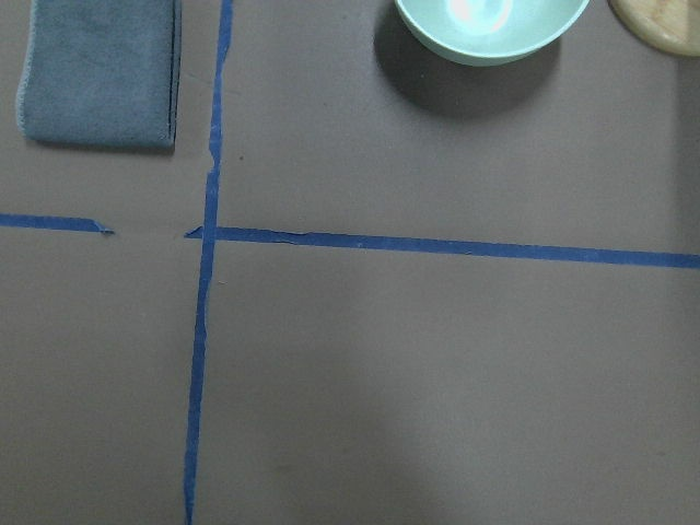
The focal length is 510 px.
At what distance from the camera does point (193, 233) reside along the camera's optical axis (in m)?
0.38

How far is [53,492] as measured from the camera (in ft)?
1.25

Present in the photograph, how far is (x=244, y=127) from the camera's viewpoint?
1.245 feet

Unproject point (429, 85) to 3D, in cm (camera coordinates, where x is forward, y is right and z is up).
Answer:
(37.3, 5.7, 12.9)

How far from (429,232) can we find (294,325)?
0.12m

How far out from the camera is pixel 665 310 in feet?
1.19

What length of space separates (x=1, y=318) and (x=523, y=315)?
393mm

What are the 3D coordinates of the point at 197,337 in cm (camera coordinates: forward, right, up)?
(37.9, -11.5, -5.7)

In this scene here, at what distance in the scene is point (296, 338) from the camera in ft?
1.23

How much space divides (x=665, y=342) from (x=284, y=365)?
0.28m

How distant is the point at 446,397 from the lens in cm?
36.9

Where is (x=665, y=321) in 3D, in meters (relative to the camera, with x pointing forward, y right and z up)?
(0.362, 0.225, -0.043)

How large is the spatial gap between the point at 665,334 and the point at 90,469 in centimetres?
43.6

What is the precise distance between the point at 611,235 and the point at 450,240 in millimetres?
116

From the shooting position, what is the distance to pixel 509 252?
369 mm

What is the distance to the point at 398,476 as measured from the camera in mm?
370

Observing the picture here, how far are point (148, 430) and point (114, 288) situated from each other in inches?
4.33

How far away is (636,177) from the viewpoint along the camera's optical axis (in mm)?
365

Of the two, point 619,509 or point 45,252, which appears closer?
point 619,509
